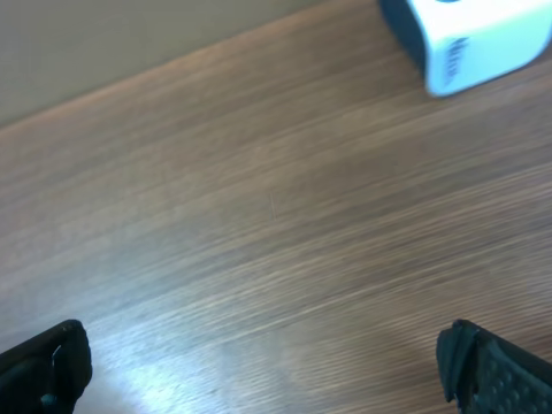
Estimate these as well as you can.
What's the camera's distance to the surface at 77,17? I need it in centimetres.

Looks like 32.5 centimetres.

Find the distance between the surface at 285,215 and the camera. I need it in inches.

Estimated at 10.6 inches.

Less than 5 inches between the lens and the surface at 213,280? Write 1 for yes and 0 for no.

0

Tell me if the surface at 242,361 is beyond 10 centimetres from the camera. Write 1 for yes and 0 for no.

1

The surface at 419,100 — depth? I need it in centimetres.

Around 28.5 centimetres.

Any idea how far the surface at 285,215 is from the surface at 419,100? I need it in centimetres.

It comes to 13.5 centimetres.

